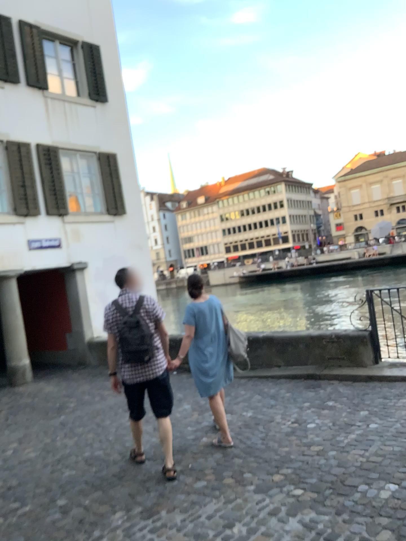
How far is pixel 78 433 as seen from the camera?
498 cm

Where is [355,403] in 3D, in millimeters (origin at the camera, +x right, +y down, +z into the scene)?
(1656, 1504, 4945)

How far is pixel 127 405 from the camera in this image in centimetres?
390

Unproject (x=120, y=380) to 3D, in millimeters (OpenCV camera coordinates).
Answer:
(-665, 946, 3734)

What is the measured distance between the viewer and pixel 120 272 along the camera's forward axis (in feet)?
12.5

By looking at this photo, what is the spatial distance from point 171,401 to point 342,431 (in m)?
1.57

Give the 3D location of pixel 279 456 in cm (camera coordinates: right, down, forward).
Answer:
(63, 156, 373)

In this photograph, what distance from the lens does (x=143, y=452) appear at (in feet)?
13.8

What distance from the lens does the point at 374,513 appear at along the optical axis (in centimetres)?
270

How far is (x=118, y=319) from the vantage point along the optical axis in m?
3.68

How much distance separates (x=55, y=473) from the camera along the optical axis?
3.96m

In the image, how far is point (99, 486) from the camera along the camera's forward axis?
3.60 metres

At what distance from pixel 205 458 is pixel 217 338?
104 cm

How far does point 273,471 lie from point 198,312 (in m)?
1.46

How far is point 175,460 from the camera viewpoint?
12.9 feet
